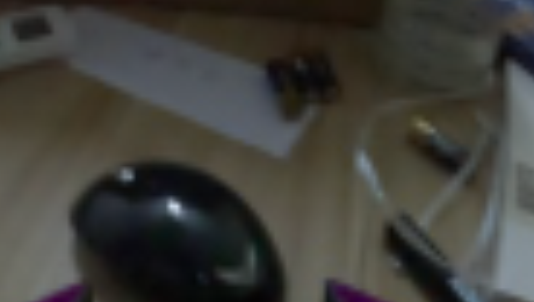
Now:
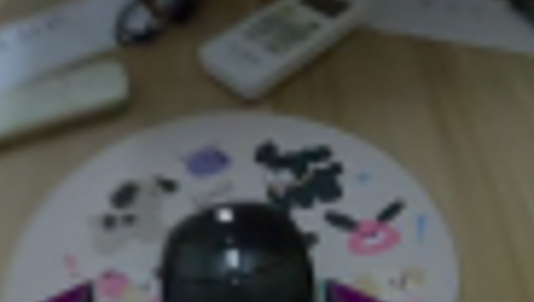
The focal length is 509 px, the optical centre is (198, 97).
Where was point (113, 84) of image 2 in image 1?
out of view
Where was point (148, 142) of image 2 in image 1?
out of view
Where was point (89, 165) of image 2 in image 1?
out of view
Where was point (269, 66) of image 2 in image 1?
out of view
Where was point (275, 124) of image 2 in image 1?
out of view
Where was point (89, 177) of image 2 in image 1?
out of view
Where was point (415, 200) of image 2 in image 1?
out of view
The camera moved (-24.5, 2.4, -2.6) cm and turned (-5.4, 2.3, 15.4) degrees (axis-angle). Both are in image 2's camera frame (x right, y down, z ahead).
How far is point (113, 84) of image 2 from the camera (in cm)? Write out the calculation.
Same point in image 1: out of view, so can't triangulate
Depth by eye ≈ 34.4 cm
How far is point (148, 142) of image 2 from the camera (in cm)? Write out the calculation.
Same point in image 1: out of view, so can't triangulate
Depth by eye ≈ 31.2 cm
